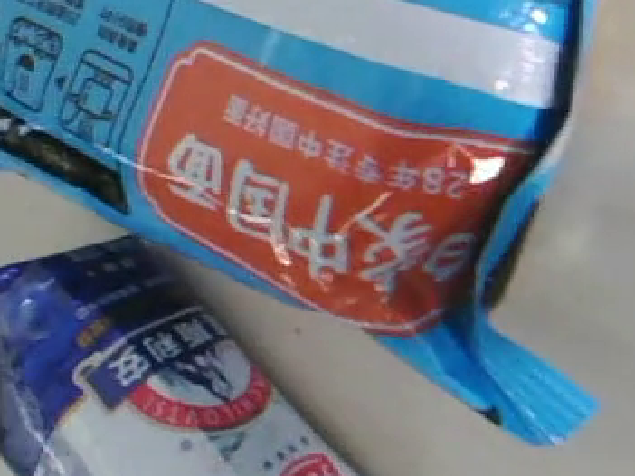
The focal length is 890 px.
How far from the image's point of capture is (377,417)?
209 millimetres

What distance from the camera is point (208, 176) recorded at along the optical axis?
15.8 centimetres

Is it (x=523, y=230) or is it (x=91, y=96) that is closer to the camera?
(x=523, y=230)

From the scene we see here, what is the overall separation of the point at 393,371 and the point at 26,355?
81 mm

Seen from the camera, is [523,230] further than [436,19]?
Yes

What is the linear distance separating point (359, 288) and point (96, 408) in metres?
0.077

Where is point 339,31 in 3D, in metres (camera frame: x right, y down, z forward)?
(0.003, -0.033, 0.139)

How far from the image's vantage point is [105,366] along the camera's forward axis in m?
0.200

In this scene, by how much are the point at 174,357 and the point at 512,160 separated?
98 mm

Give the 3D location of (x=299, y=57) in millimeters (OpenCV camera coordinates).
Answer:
(-3, -30, 144)

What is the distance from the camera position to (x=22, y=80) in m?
0.186

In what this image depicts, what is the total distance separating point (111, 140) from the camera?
17.2 centimetres

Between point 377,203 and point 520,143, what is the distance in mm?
24

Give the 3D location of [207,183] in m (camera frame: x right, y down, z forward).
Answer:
(-0.020, -0.010, 0.158)

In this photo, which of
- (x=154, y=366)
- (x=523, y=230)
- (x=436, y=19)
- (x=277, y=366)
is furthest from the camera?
(x=277, y=366)

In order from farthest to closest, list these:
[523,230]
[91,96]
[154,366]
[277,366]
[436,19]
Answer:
[277,366] > [154,366] > [91,96] > [523,230] > [436,19]

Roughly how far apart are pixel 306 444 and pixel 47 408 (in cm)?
5.6

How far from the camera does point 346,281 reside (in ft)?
0.483

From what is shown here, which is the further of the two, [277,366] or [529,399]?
[277,366]

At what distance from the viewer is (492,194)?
0.143 meters

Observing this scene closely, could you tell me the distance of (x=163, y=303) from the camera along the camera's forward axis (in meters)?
0.216

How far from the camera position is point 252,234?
0.155 m

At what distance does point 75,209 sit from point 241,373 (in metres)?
0.080
